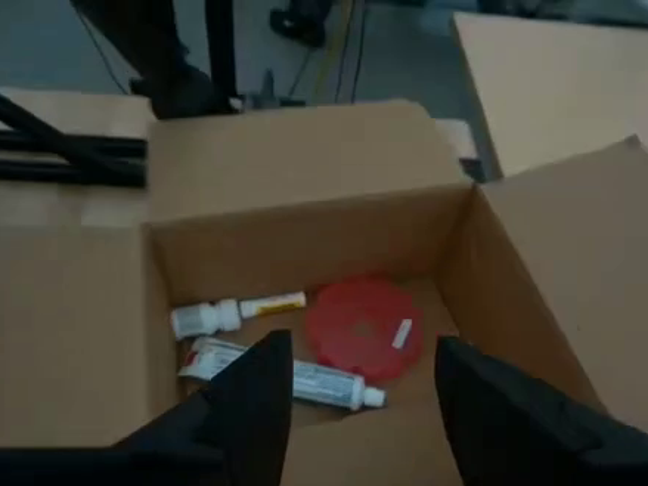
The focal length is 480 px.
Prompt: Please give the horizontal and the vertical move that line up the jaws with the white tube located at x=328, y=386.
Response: left 4 millimetres and down 212 millimetres

